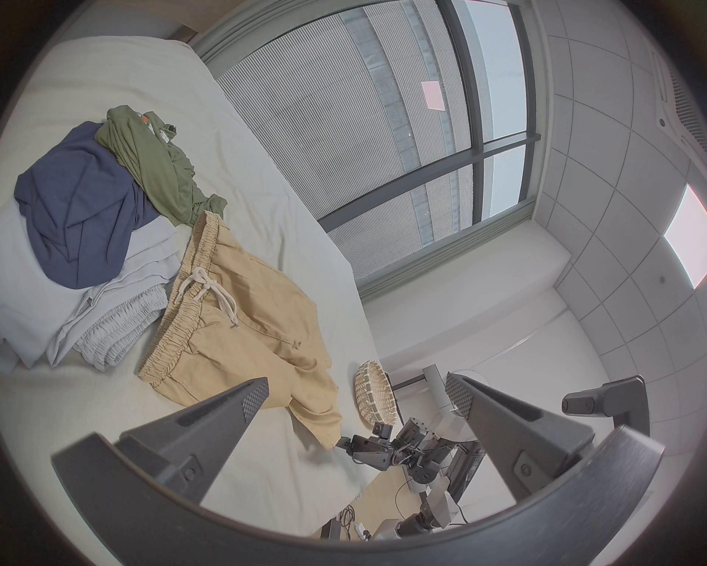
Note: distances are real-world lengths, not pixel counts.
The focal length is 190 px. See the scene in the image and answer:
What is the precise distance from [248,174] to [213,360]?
663mm

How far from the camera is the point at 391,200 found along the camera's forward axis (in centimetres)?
163.6

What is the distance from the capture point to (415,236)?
2.030 metres

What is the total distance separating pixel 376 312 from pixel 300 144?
6.231ft

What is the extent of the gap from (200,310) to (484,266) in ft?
8.398

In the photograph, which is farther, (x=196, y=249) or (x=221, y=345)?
(x=196, y=249)

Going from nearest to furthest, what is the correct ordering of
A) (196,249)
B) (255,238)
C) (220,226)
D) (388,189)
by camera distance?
(196,249) → (220,226) → (255,238) → (388,189)

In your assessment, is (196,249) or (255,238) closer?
(196,249)

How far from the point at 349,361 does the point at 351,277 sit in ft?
2.923

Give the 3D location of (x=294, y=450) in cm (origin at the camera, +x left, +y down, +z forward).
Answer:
(11.1, 31.0, 27.4)

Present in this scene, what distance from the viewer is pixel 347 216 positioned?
5.290 ft

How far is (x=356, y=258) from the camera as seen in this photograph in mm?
2054

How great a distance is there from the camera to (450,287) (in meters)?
2.088

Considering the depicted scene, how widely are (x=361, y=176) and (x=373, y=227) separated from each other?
1.631 feet

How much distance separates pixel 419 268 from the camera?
2175 millimetres

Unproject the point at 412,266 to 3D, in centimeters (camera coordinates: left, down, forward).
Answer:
(-66.9, -19.8, 211.1)

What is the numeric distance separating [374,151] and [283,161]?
70.5 centimetres

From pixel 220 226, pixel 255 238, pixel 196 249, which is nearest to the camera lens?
pixel 196 249

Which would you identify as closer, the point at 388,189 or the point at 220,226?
the point at 220,226

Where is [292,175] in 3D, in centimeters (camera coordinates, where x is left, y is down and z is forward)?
(46.6, -82.5, 130.7)

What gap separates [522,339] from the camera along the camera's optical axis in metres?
2.023

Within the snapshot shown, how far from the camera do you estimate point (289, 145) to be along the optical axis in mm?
1125

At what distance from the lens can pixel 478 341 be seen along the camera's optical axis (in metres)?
2.280
